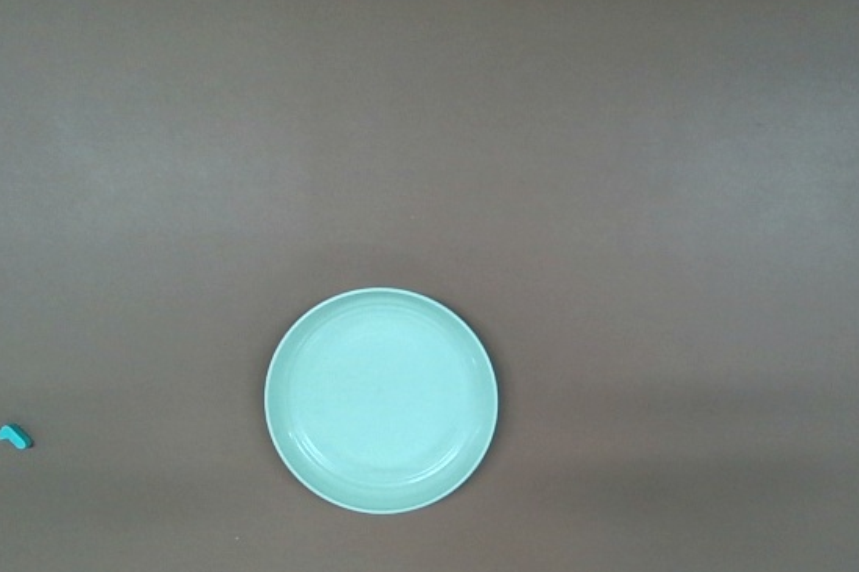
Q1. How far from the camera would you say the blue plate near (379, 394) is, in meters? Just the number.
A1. 0.535

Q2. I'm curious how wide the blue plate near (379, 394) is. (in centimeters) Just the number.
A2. 19.8

